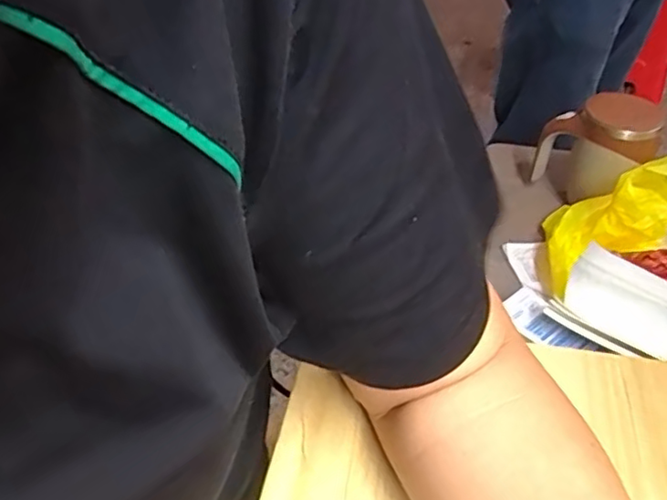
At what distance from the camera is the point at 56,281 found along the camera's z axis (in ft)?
0.506

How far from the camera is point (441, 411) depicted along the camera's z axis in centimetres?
25.4

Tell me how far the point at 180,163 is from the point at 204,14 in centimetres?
3.7

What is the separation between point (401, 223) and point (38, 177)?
0.113 metres

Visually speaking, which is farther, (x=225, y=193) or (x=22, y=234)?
(x=225, y=193)

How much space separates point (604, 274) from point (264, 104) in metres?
0.442

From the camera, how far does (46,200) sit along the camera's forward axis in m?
0.146

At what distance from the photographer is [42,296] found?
0.499 ft

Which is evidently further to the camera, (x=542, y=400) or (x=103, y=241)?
(x=542, y=400)

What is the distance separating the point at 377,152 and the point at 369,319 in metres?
0.068

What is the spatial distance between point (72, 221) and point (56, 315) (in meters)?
0.023

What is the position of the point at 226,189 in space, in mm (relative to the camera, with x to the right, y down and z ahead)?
(-28, -16, 168)

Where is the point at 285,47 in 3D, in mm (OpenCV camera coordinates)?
(-12, -52, 161)

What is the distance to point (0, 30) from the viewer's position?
0.124m

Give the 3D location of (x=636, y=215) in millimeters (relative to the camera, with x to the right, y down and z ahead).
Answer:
(300, -34, 587)

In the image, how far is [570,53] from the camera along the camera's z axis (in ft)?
2.914

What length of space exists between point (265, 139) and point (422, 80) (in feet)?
0.234

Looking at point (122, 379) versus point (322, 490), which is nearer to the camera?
point (122, 379)

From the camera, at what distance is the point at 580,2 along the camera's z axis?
0.865 metres

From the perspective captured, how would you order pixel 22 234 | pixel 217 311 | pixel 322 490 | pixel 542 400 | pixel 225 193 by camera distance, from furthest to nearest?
1. pixel 322 490
2. pixel 542 400
3. pixel 217 311
4. pixel 225 193
5. pixel 22 234

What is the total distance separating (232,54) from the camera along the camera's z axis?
15.7cm

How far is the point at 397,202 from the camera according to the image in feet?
0.680

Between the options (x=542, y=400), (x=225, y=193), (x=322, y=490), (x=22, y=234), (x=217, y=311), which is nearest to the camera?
(x=22, y=234)
